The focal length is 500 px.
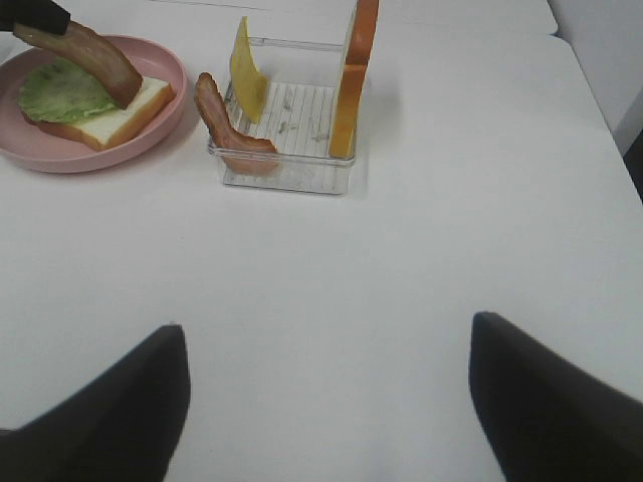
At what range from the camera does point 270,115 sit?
1.777ft

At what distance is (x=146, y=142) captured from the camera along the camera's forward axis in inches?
18.77

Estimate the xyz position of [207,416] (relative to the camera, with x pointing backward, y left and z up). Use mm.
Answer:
(-336, 76, -129)

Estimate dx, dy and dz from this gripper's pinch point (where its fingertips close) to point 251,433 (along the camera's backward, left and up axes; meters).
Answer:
(-0.210, 0.046, -0.106)

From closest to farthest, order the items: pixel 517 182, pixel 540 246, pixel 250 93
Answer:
pixel 540 246 → pixel 517 182 → pixel 250 93

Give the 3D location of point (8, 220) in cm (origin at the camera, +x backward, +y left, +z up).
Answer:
(-43.4, 26.8, 0.2)

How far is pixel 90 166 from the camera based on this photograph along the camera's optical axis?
18.00 inches

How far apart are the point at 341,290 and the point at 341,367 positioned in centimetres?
6.4

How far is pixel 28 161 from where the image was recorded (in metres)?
0.447

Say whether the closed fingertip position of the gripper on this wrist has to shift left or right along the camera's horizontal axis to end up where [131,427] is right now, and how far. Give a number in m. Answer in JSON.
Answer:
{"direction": "left", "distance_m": 0.033}

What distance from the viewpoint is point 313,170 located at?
45.0 cm

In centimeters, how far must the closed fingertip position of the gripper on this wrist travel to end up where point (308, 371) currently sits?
24.9

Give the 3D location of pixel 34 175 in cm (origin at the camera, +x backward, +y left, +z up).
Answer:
(-46.7, 26.5, 4.4)

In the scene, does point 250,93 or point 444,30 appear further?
point 444,30

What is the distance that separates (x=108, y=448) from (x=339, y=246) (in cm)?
35.7

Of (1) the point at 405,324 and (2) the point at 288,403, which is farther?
(1) the point at 405,324

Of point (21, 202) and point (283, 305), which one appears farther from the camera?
point (21, 202)

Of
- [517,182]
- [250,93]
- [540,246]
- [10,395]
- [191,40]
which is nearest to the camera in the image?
[10,395]

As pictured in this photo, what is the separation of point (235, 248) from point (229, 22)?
14.44 inches

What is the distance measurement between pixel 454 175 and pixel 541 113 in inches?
5.94

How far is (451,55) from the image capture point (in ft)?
2.063

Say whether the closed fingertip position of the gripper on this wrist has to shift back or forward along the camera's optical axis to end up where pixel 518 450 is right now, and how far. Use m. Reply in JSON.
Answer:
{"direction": "back", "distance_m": 0.023}

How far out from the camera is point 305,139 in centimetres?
51.9

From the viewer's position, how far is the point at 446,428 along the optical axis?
1.107 ft

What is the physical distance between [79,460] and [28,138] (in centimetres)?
50.4

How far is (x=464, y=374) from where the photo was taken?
1.189 ft

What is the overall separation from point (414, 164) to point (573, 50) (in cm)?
31.4
